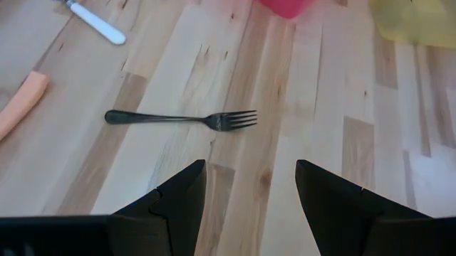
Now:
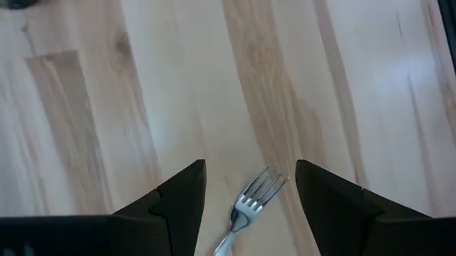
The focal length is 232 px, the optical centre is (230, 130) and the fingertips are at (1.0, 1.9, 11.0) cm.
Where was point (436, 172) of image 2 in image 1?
out of view
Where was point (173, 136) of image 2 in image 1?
out of view
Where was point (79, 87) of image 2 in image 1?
[225, 196]
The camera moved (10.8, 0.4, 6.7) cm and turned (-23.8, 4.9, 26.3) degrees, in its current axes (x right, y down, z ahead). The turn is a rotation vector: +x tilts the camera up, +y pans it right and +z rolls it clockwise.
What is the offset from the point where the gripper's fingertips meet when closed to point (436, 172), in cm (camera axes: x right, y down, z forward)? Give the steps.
Same point in image 1: out of view, so can't triangulate
Depth by eye ≈ 23.9 cm
Right of the camera ≈ 21.5 cm
Down from the camera ≈ 4.4 cm
Offset = (right, down, depth) − fingertips = (21.5, 4.4, 23.9) − (1.0, 1.9, 11.0) = (20.5, 2.5, 12.9) cm
Between the fingers? no
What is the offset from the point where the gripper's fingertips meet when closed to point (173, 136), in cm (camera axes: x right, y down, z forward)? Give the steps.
Same point in image 1: out of view, so can't triangulate
Depth by eye ≈ 20.2 cm
Right of the camera = (x − centre x) × depth / focal length = (173 − 230) × 20.2 / 232 = -5.0 cm
Down from the camera = (y − centre y) × depth / focal length = (136 − 130) × 20.2 / 232 = 0.5 cm
Offset = (right, down, depth) − fingertips = (-5.0, 0.5, 20.2) − (1.0, 1.9, 11.0) = (-6.0, -1.4, 9.2) cm
Between the fingers? no
